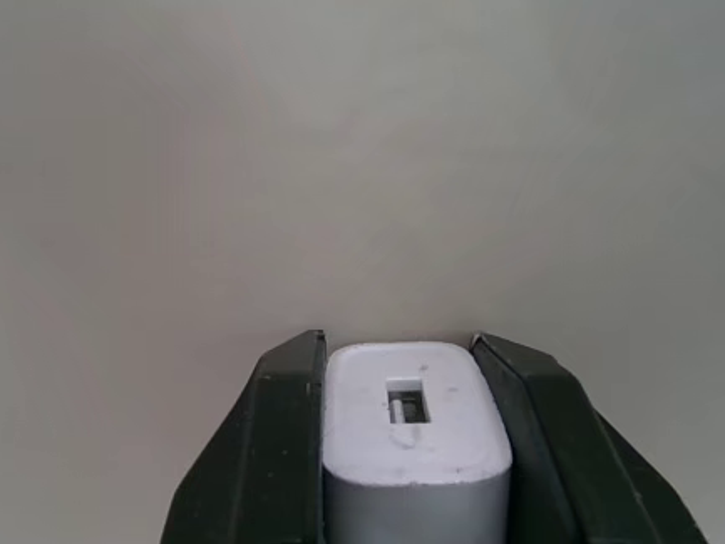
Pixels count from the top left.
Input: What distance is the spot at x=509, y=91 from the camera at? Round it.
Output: 10 centimeters
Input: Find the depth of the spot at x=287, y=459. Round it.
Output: 7 centimeters
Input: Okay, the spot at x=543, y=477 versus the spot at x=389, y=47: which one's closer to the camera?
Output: the spot at x=543, y=477
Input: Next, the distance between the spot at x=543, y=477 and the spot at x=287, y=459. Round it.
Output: 3 centimeters
